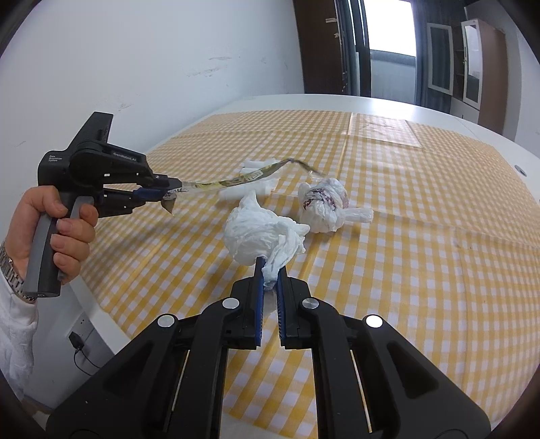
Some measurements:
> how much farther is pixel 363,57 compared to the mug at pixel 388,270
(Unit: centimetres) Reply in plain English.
This photo doesn't show any mug.
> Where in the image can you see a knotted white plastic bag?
325,204
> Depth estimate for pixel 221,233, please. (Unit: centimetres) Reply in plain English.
26.1 centimeters.
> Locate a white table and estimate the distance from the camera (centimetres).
324,99, 79.1 centimeters
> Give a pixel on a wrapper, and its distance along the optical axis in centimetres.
243,178, 30.2 centimeters
